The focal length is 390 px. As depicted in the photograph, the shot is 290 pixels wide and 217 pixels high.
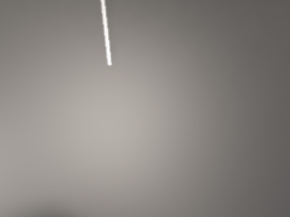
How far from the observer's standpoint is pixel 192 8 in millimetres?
297

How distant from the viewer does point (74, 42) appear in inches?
11.89

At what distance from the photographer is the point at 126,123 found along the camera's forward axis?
1.046 ft

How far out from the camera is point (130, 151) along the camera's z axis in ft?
1.07

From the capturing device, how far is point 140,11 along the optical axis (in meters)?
0.30

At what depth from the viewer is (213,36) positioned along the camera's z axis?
0.991ft

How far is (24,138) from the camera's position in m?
0.32

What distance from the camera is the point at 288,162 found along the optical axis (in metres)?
0.33

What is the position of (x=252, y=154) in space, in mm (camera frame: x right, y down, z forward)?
(90, 39, 328)

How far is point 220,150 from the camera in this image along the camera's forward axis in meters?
0.33
